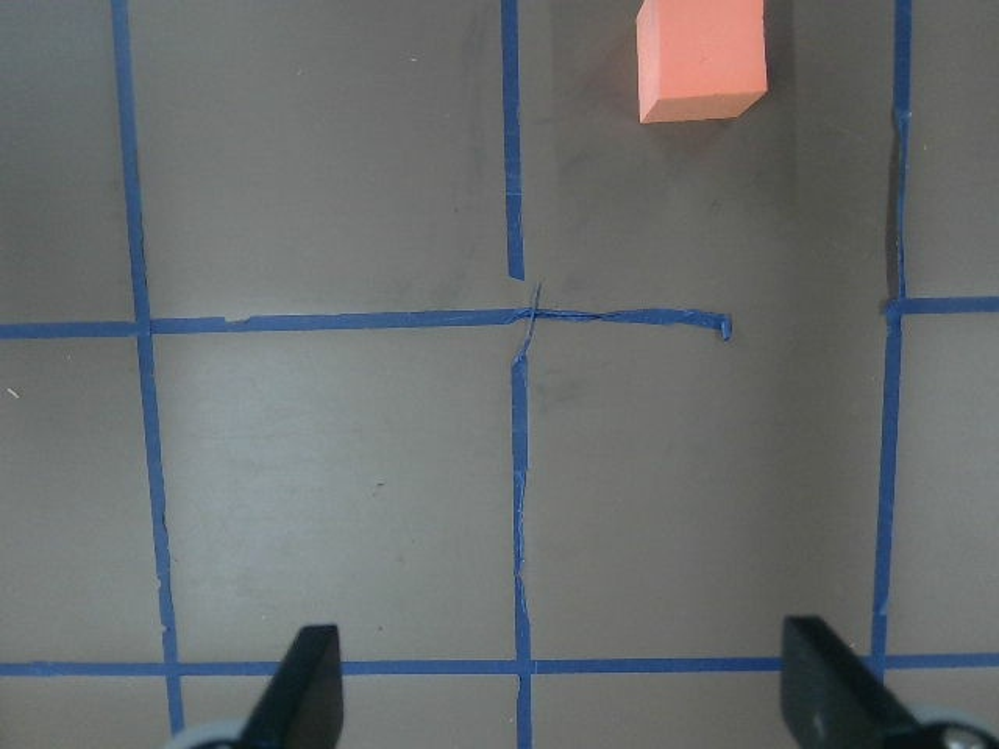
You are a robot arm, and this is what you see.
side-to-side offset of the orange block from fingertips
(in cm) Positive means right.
+9.1

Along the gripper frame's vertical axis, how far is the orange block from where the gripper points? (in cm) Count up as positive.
+20.5

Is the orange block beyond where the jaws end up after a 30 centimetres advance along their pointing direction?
no

